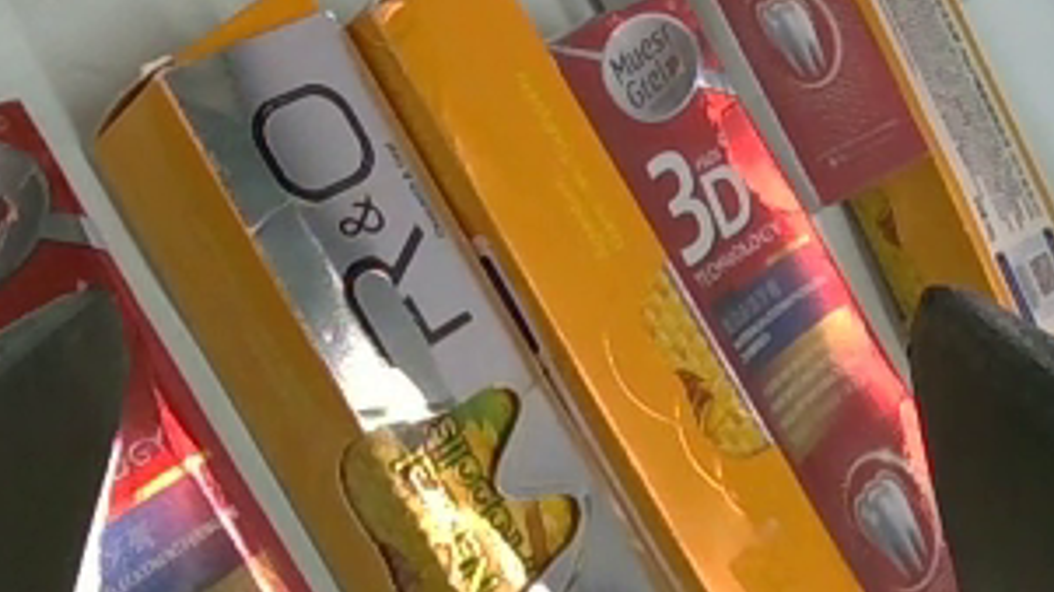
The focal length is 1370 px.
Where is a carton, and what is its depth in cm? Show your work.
Location: (411, 429)
Endpoints: (307, 524), (543, 387)
Apparent size = √((543 − 307)² + (524 − 387)²) = 273 px
True size ≈ 5.8 cm
Distance = focal length × true size ÷ apparent size = 1370 × 5.8 ÷ 273 = 29.1 cm
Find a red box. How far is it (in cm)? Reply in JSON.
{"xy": [761, 274], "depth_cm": 35.3}
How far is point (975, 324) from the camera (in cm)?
13.1
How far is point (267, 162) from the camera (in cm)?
27.7
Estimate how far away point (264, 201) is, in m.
0.27
